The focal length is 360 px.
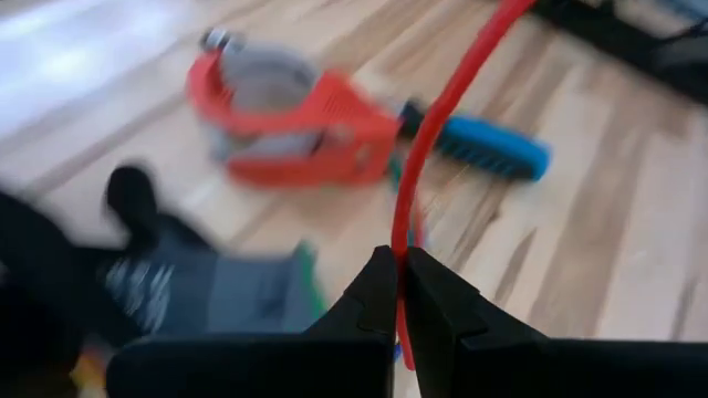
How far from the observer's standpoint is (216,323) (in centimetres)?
18.5

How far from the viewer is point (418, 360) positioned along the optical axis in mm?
81

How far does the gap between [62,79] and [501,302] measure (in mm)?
360

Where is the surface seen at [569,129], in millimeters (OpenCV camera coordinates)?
(203, -70, 341)

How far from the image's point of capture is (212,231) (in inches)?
9.03

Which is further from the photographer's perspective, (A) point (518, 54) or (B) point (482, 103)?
(A) point (518, 54)

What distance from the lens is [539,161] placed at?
26.9 cm

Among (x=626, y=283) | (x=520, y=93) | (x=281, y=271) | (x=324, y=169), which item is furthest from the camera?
(x=520, y=93)

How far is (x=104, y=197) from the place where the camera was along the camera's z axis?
0.686 ft

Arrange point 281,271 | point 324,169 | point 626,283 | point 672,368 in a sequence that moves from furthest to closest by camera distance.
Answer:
point 626,283 → point 324,169 → point 281,271 → point 672,368

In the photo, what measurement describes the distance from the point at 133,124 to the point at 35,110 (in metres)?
0.065

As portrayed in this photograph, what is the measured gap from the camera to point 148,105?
271 millimetres

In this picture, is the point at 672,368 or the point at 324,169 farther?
the point at 324,169

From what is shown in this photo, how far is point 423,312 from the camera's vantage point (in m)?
0.075

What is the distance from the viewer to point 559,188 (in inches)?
11.81

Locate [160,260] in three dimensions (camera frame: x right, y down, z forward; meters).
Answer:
(-0.109, 0.032, 0.198)

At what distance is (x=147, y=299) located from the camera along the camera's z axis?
0.186 meters

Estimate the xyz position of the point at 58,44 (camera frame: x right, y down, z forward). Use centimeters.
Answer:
(-24.1, -12.7, 28.5)

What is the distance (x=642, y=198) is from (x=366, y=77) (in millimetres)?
266

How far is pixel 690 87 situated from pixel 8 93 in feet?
2.071

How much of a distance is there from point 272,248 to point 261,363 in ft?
0.662

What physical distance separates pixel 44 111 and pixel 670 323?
471 millimetres

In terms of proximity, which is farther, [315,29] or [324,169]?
[315,29]
